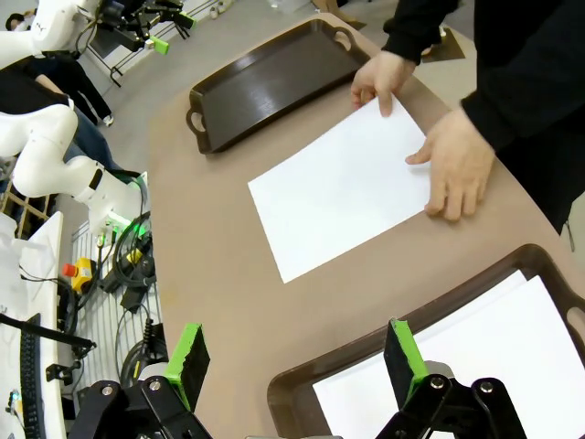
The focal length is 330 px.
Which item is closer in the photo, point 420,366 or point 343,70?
point 420,366

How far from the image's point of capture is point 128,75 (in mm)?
3860

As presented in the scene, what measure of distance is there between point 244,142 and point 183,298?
0.32 meters

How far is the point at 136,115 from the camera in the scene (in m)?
3.04

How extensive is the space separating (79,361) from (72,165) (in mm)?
514

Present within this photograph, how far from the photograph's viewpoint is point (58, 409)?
645 mm

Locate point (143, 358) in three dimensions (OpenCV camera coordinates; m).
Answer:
(-0.341, 0.285, 0.646)

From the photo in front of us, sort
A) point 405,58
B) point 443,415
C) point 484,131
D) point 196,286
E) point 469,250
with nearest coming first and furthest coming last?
point 443,415
point 484,131
point 469,250
point 405,58
point 196,286

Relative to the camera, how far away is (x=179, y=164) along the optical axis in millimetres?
698

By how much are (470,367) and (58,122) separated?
3.135ft

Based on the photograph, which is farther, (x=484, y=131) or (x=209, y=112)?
(x=209, y=112)

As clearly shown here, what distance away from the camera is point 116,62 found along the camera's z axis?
385.1 cm

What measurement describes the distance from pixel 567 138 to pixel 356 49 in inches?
17.89

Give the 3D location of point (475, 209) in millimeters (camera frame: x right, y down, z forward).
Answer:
(245, -27, 406)

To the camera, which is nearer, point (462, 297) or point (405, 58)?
point (462, 297)

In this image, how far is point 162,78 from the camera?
322.8cm

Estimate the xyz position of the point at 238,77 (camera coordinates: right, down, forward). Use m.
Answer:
(-0.145, -0.382, 0.761)

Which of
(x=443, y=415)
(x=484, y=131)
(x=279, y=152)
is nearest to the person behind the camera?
(x=443, y=415)

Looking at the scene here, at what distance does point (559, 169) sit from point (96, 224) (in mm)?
1117

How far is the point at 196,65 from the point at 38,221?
7.355 ft

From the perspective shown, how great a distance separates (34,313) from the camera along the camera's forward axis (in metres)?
0.85

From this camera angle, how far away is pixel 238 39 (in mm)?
2936

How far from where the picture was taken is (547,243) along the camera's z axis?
13.54 inches
